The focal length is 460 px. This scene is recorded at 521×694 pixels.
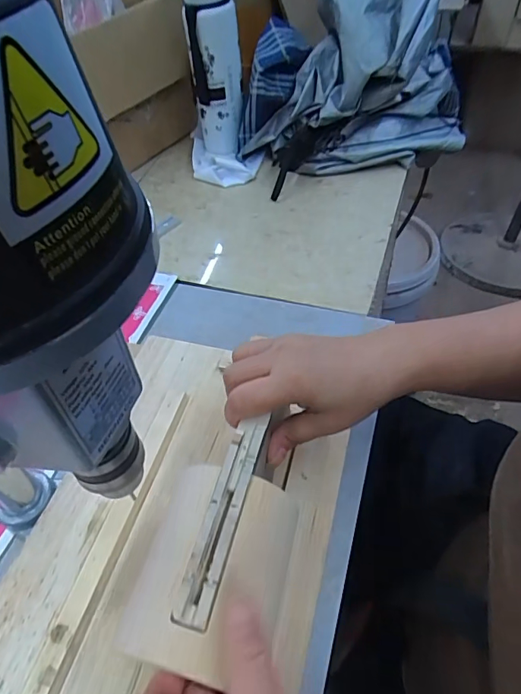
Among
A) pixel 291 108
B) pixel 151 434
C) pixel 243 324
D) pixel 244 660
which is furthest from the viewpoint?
pixel 291 108

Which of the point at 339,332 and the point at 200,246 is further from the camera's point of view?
the point at 200,246

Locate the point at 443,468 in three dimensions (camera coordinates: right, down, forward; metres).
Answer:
(0.179, 0.118, 0.459)

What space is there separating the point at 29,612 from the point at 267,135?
64.5cm

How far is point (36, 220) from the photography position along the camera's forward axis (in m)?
0.089

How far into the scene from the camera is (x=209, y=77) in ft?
2.122

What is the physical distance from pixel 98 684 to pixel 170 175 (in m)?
0.647

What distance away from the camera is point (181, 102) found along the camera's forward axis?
2.407 ft

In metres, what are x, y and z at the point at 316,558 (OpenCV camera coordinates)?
(0.038, 0.147, 0.323)

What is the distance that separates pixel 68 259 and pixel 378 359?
0.749 feet

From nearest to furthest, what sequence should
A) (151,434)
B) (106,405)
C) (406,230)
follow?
1. (106,405)
2. (151,434)
3. (406,230)

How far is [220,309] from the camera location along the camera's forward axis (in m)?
0.524

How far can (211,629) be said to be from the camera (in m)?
0.219

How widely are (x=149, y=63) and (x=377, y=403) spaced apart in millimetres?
626

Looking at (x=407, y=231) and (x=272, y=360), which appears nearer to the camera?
(x=272, y=360)

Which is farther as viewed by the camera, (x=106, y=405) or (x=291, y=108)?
(x=291, y=108)

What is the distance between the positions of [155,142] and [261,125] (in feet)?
0.638

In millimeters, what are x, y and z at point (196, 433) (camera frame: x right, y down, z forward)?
(-54, 72, 383)

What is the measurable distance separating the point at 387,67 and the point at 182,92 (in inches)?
12.43

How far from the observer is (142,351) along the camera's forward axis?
1.467 ft

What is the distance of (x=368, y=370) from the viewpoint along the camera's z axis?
11.41 inches

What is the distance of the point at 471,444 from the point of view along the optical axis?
471 millimetres

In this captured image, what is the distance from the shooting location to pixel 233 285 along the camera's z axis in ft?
1.770
